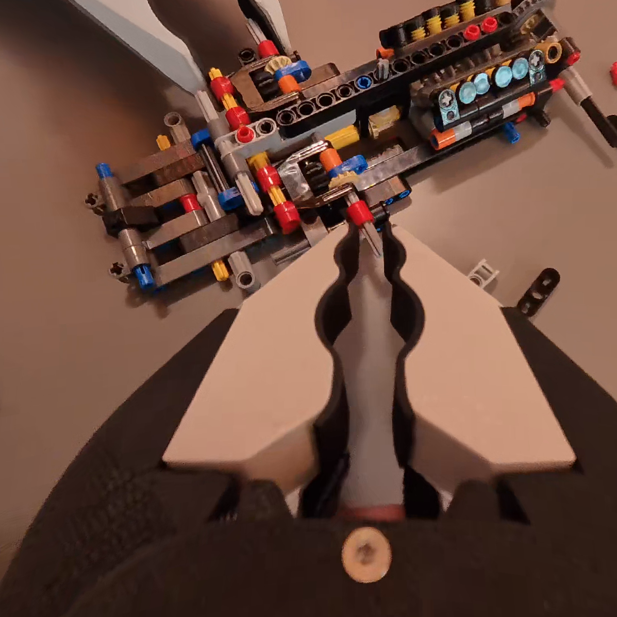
Query: The spot at pixel (x=184, y=132) — depth?
Result: Depth: 18.1 centimetres.
Query: Depth to the spot at pixel (x=217, y=95), please.
Result: Somewhere near 16.9 centimetres.
Query: Looking at this photo, what's the depth of the spot at pixel (x=539, y=17)?
Result: Estimated at 14.4 centimetres.
Query: Give me the depth of the spot at pixel (x=385, y=165).
Result: 16.5 centimetres, roughly.
Query: Please tell me the depth of the spot at pixel (x=36, y=17) as seen from the camera.
Result: It's about 22.8 centimetres away.
Query: Range to the spot at pixel (x=470, y=21)?
Result: Approximately 14.6 centimetres.
